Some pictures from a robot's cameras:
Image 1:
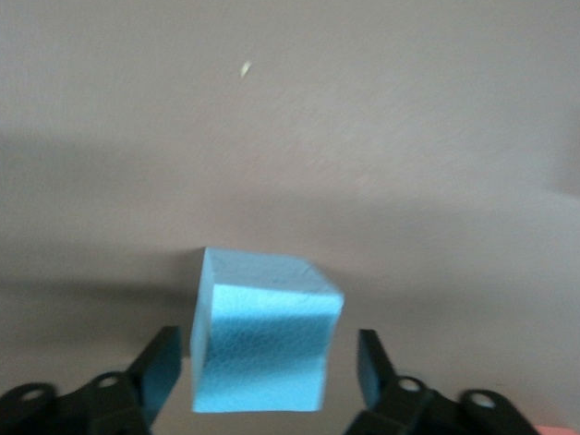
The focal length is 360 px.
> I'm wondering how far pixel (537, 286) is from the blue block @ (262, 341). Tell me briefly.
230 millimeters or so.
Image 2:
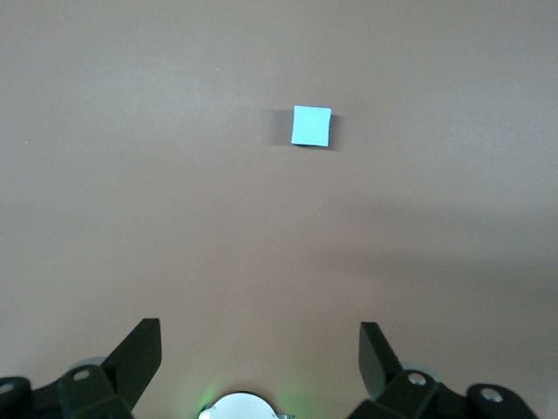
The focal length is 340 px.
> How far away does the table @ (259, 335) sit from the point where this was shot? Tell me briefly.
It's 680 millimeters away.
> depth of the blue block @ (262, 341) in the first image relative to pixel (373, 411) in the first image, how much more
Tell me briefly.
by 58 millimeters
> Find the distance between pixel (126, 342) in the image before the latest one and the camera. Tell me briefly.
Roughly 193 millimeters.
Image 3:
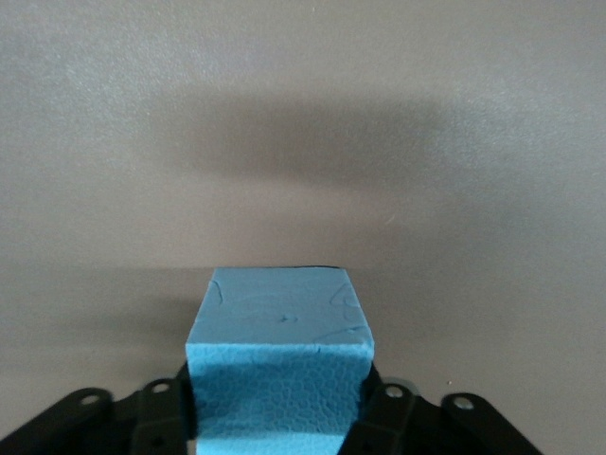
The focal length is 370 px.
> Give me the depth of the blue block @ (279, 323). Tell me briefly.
Roughly 128 millimeters from the viewpoint.
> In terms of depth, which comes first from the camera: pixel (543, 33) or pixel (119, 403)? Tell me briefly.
Going with pixel (119, 403).
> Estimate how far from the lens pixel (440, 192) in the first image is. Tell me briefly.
Roughly 228 millimeters from the viewpoint.
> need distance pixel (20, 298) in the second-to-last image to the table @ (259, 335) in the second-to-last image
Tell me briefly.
Straight line: 496 millimeters.
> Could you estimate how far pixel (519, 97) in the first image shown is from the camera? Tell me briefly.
231 millimeters from the camera.
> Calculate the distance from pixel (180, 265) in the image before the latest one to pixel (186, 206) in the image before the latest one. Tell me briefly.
119 millimeters
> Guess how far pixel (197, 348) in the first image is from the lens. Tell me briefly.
169 millimeters from the camera.
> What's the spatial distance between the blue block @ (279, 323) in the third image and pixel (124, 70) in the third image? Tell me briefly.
~109 millimeters
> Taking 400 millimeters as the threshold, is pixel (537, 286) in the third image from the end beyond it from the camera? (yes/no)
No.
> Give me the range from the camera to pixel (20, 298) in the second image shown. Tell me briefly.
Around 686 millimeters.
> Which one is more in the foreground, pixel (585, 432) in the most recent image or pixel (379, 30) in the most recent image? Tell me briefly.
Going with pixel (379, 30) in the most recent image.
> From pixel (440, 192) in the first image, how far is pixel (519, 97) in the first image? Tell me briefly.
Just about 82 millimeters.
